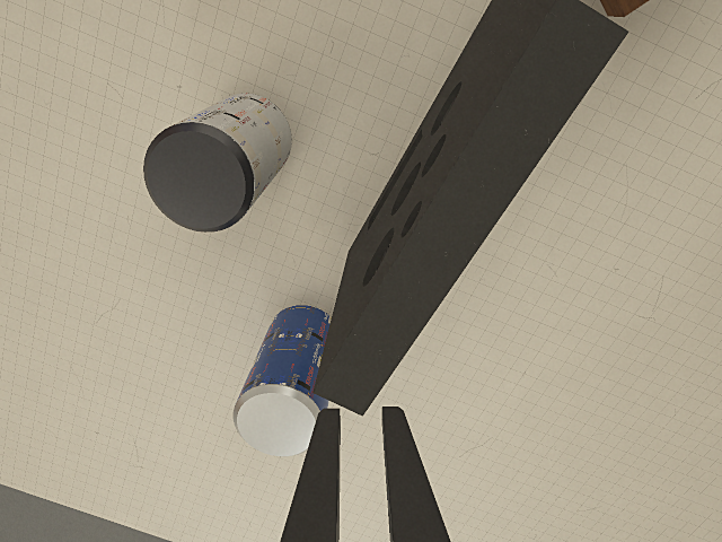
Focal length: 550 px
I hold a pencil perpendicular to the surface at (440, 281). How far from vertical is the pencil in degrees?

0°.

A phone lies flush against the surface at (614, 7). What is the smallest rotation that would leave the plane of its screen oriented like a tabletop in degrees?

89°.

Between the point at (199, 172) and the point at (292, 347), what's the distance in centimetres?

16.4 cm.

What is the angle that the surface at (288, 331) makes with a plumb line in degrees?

0°.

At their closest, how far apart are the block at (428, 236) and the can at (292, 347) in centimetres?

5.9 cm.

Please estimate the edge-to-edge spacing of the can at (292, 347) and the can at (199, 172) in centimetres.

11.6 cm.

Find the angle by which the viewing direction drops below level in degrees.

64°.

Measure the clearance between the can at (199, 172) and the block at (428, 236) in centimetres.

7.7 cm.

